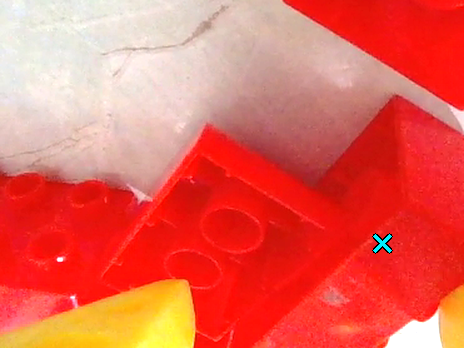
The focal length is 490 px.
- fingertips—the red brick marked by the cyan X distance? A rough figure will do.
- about 1 inch
